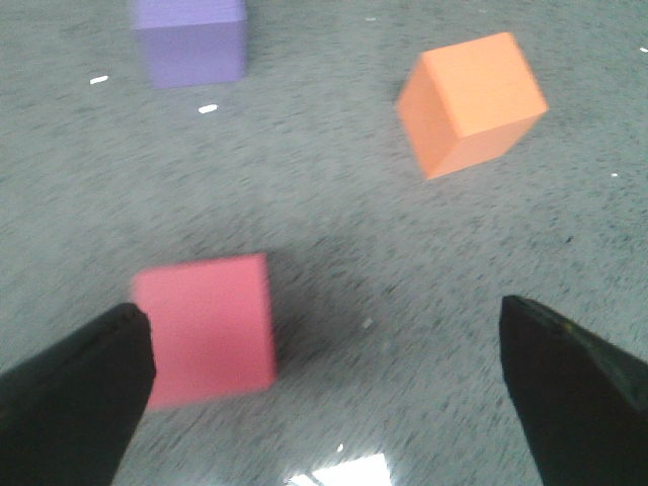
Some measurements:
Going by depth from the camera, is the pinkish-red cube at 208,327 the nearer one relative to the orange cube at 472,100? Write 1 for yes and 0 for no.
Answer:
1
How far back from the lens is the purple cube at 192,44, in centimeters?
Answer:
Around 30.3 cm
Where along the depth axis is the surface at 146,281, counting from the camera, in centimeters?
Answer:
Around 23.7 cm
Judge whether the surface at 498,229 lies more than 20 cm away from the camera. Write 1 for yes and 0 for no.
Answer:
1
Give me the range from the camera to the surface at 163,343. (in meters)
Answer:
Around 0.229 m
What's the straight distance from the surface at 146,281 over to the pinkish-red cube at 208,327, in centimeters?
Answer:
Around 3.7 cm
